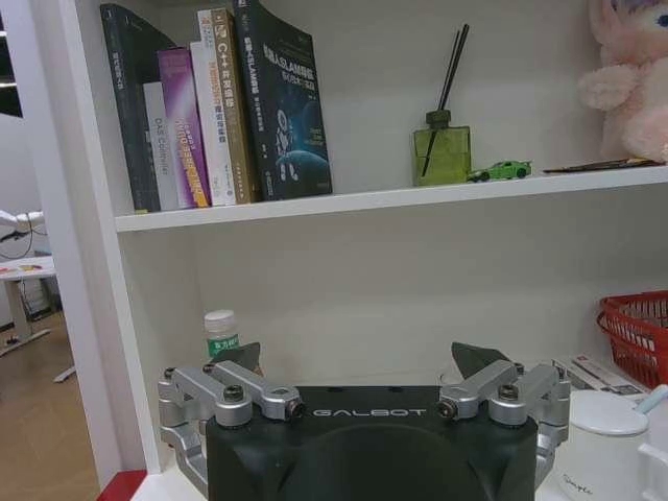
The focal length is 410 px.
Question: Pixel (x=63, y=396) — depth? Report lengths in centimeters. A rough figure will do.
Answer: Pixel (x=63, y=396) sits about 250 cm away.

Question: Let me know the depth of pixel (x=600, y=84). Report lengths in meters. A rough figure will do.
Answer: Pixel (x=600, y=84) sits about 0.58 m away.

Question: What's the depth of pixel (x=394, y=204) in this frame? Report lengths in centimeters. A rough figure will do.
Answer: It's about 42 cm away.

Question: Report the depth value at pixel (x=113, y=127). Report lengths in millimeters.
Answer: Estimated at 500 mm.

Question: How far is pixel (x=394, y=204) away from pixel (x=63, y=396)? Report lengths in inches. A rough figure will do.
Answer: It's about 112 in.

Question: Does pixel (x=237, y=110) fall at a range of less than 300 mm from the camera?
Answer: No

